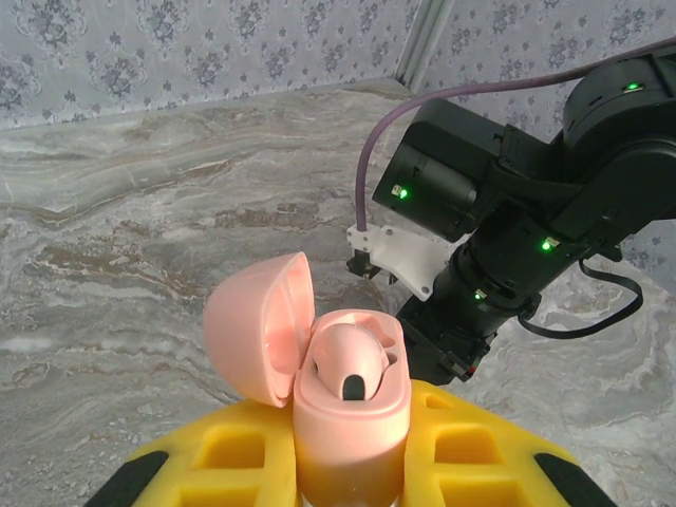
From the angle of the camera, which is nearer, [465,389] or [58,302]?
[58,302]

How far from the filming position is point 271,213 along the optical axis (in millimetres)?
465

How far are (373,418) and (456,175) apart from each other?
0.590 feet

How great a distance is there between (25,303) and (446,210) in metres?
0.329

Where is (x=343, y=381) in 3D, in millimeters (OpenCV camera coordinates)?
(1, 21, 67)

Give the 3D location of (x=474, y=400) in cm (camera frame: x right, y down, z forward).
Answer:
(12.7, 13.4, 37.7)

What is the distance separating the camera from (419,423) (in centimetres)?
7.1

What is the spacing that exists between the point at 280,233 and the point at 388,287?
0.422 feet

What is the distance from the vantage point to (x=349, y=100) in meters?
0.684

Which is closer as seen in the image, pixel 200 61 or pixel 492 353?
pixel 492 353

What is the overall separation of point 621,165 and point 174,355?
31.9 cm

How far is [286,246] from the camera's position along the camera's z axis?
1.439ft

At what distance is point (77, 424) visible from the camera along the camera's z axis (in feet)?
0.925

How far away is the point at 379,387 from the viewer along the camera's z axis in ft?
0.231

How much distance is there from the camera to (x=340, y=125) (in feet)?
2.055

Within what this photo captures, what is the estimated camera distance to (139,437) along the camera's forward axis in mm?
287

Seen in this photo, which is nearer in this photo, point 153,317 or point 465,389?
point 153,317

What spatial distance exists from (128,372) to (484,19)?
0.757 metres

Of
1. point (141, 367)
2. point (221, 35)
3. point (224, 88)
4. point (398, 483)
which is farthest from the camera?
point (224, 88)

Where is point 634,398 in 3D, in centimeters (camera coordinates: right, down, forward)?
(31.1, 15.1, 42.7)

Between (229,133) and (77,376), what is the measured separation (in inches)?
13.61

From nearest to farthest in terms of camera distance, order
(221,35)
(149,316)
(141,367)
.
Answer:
1. (141,367)
2. (149,316)
3. (221,35)

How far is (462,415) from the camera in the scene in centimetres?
7.3
